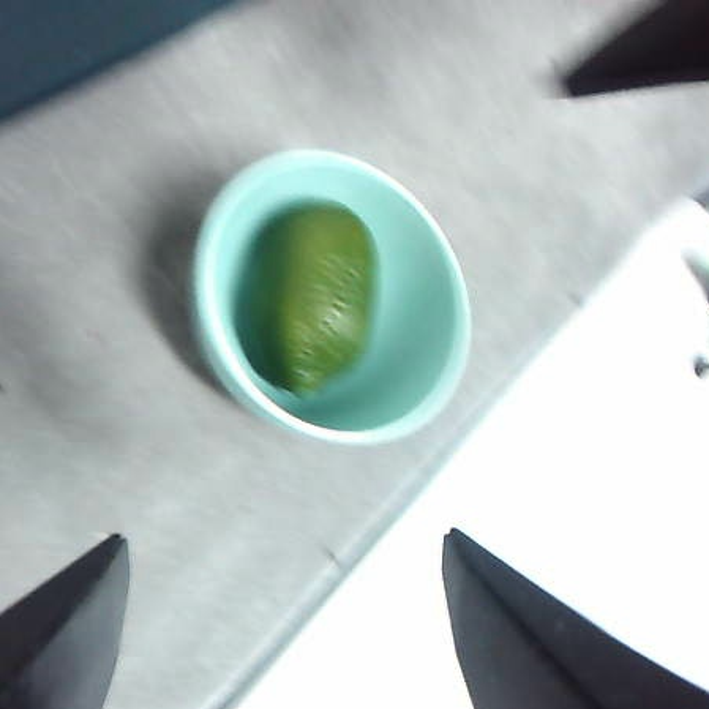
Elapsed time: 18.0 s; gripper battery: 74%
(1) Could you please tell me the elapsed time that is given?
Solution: The elapsed time is 18.0 s.
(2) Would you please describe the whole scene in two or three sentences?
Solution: A light turquoise bowl holding a rounded green object rests on a mottled grey surface. Dark, pointed gripper fingers reach in from the lower corners, and a very bright white area fills the lower right. The image is somewhat blurry.
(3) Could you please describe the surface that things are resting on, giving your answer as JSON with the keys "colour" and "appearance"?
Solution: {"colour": "grey", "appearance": "flat and mottled, with a straight edge"}
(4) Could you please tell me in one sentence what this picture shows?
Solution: A green, bumpy, avocado-like object sits inside a light turquoise bowl on a grey surface, with dark gripper fingers visible at the edges.
(5) Out of the bowl at (427, 316) and the avocado at (316, 294), which is closer to the end effector?
Solution: The avocado.
